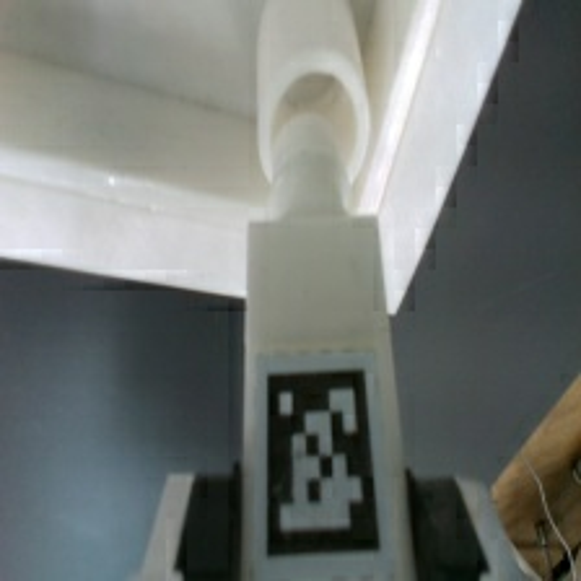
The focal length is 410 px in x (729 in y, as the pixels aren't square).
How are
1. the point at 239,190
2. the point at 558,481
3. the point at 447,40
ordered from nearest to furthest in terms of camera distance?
the point at 447,40, the point at 239,190, the point at 558,481

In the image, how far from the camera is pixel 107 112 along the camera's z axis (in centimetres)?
13.1

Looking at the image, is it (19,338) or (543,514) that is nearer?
(19,338)

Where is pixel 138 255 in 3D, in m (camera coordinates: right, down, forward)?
(-0.052, -0.006, 0.136)

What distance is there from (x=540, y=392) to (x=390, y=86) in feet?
0.65

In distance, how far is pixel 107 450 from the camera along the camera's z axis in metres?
0.25

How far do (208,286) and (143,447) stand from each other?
137 millimetres

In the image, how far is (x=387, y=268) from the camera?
0.499 ft

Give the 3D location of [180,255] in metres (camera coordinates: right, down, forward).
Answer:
(-0.038, -0.006, 0.137)

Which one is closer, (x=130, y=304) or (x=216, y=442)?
(x=130, y=304)

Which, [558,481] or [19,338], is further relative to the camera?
[558,481]

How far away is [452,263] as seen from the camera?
0.636ft

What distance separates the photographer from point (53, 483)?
266 mm

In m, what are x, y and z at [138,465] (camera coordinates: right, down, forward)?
(-0.100, 0.065, 0.263)

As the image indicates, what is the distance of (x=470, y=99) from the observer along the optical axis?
12.0 centimetres

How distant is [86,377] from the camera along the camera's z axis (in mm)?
216

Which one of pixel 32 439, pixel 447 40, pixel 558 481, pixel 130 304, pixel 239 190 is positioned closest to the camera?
pixel 447 40

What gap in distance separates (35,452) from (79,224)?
0.16 meters

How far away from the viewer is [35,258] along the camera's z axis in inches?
5.26

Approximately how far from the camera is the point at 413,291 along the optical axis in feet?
0.66

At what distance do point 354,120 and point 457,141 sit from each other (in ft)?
0.11

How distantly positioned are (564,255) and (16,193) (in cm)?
22.5

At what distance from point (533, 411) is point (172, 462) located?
0.23m
